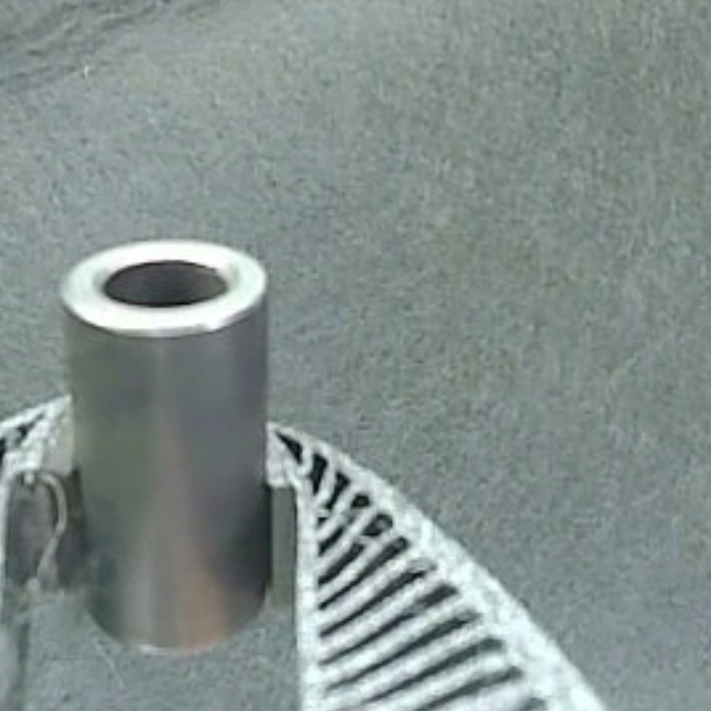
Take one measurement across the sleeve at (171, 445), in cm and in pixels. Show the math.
Actual span ≈ 2.0 cm
Endpoints: (72, 445), (266, 445)
Span in the image = 266 - 72 = 194 px
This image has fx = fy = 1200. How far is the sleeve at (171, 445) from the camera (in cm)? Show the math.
Distance from the camera = focal length · actual span / span in the image = 1200 · 2.0 / 194 = 12.4 cm
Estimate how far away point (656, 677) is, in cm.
26.0
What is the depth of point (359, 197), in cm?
31.3
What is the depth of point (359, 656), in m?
0.096
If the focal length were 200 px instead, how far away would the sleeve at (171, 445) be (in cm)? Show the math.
Distance from the camera = focal length · actual span / span in the image = 200 · 2.0 / 194 = 2.1 cm
